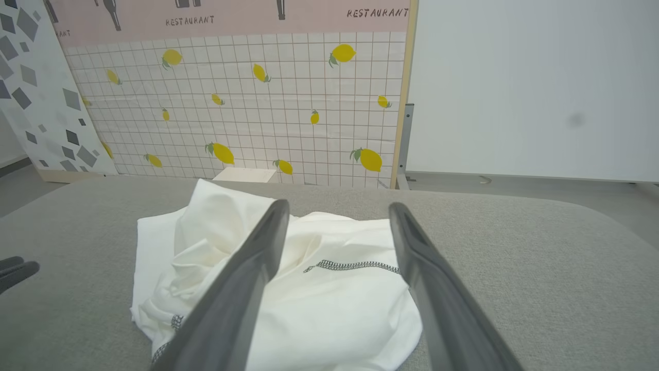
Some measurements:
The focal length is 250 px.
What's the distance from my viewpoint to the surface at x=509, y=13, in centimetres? around 79.0 cm
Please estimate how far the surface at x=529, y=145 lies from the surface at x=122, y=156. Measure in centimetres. around 171.9 cm
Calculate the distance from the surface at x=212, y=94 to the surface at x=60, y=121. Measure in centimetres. around 77.5 cm
